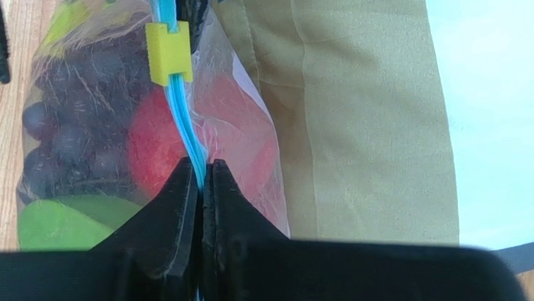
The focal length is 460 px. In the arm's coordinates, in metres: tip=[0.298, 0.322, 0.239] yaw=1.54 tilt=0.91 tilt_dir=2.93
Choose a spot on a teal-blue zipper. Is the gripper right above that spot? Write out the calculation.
Teal-blue zipper: at (177, 104)
Where the gripper would land: (140, 141)
Gap right in the picture ≈ -0.013 m, ignoring height (the point only appears right of the landing spot because of the viewpoint)
Gap up in the picture ≈ 0.021 m
Picture right, in the arm's axes = (cos(yaw), sin(yaw)) = (cos(1.54), sin(1.54)) = (0.031, 1.000)
Picture up, in the arm's axes = (-sin(yaw), cos(yaw)) = (-1.000, 0.031)
Move = gap right × picture right + gap up × picture up = -0.013 × (0.031, 1.000) + 0.021 × (-1.000, 0.031) = (-0.021, -0.012) m
Target = tip + move = (0.298, 0.322) + (-0.021, -0.012) = (0.277, 0.310) m
Length of the move = √((-0.021)² + (-0.012)²) = 0.024 m
Lined up (within 0.02 m)? 0.024 ≥ 0.02, so no
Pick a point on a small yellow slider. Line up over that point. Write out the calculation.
Small yellow slider: at (167, 47)
Where the gripper would land: (140, 141)
Gap right in the picture ≈ -0.016 m, ignoring height (the point only appears right of the landing spot because of the viewpoint)
Gap up in the picture ≈ 0.033 m
Picture right, in the arm's axes = (cos(yaw), sin(yaw)) = (cos(1.54), sin(1.54)) = (0.031, 1.000)
Picture up, in the arm's axes = (-sin(yaw), cos(yaw)) = (-1.000, 0.031)
Move = gap right × picture right + gap up × picture up = -0.016 × (0.031, 1.000) + 0.033 × (-1.000, 0.031) = (-0.033, -0.015) m
Target = tip + move = (0.298, 0.322) + (-0.033, -0.015) = (0.265, 0.307) m
Length of the move = √((-0.033)² + (-0.015)²) = 0.036 m
Lined up before the move (within 0.02 m)? 0.036 ≥ 0.02, so no
